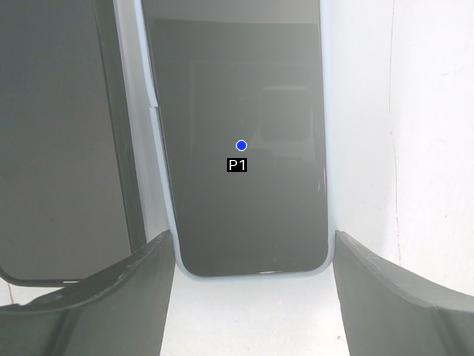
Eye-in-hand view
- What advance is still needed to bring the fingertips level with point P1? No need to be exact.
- 2 centimetres
